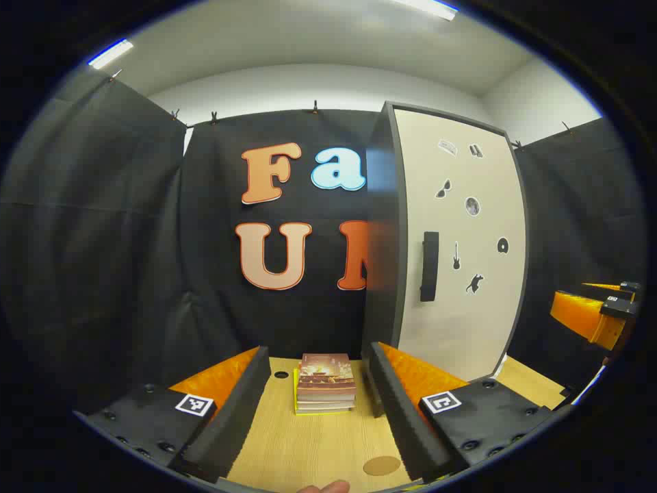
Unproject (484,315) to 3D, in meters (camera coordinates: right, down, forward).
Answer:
(0.391, 0.193, 0.422)

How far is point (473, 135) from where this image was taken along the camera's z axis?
1.330ft

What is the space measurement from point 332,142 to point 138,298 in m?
1.10

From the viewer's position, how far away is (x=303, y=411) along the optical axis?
0.48 m

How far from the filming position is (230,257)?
0.90 meters

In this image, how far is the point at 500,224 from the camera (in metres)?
0.41

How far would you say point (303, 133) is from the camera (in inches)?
36.25

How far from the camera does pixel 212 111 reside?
86.3 cm

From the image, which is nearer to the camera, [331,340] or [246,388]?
[246,388]

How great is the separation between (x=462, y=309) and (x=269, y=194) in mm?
847

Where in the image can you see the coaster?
(382,465)

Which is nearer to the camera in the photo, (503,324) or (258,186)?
(503,324)

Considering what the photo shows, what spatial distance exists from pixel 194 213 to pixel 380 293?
831 millimetres

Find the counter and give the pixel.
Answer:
(318,445)

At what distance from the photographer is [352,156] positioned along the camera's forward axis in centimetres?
92.8

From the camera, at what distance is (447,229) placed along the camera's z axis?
0.41 metres

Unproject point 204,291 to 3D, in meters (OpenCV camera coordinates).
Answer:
(-0.553, 0.227, 0.865)

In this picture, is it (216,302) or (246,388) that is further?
(216,302)

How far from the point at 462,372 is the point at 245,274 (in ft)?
3.00
